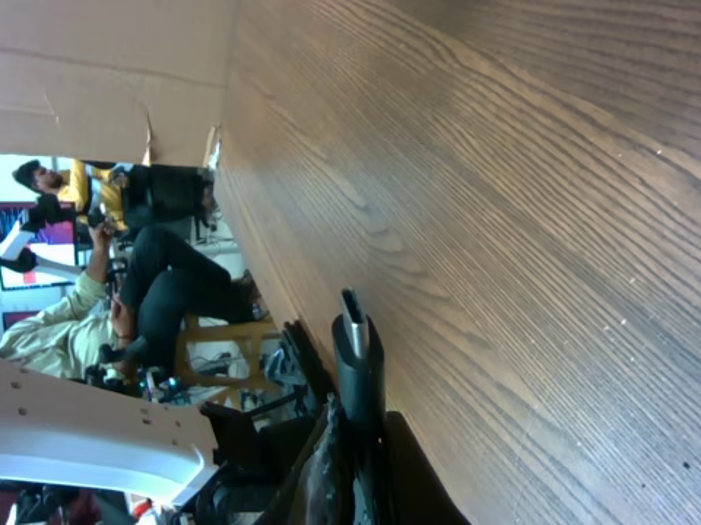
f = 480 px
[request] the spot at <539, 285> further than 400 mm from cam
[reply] No.
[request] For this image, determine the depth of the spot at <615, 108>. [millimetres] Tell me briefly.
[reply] The depth is 238 mm.
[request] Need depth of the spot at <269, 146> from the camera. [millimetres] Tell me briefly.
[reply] I'd say 656 mm.
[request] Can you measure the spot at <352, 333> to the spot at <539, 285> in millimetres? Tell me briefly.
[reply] About 231 mm apart.
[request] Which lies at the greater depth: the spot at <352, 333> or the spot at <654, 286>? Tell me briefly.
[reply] The spot at <654, 286>, I'd say.
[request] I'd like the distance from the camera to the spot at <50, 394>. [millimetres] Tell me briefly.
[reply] About 314 mm from the camera.
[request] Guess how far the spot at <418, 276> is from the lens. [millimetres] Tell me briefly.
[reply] The camera is 389 mm from the spot at <418, 276>.
